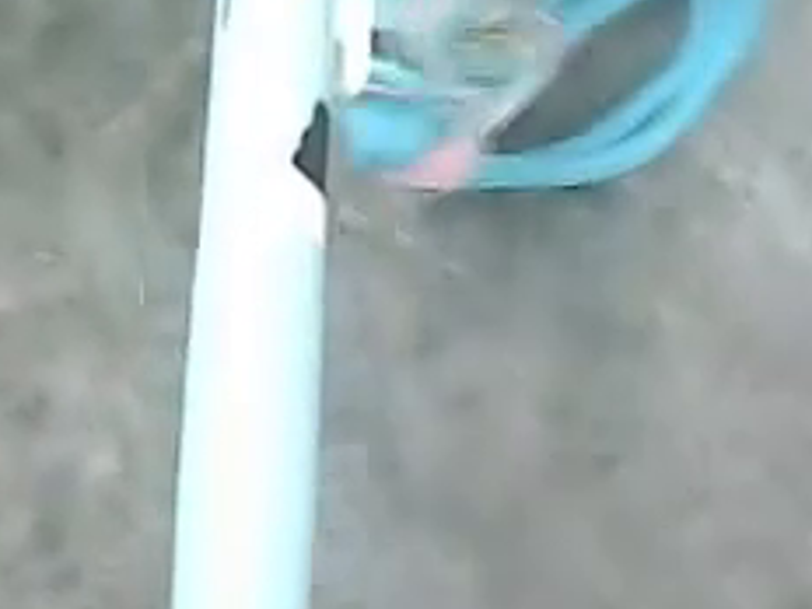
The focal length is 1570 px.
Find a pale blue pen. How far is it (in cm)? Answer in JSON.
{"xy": [260, 264], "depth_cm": 13.5}
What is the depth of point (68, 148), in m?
0.283
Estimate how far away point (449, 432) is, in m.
0.298
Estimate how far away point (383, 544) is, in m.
0.294
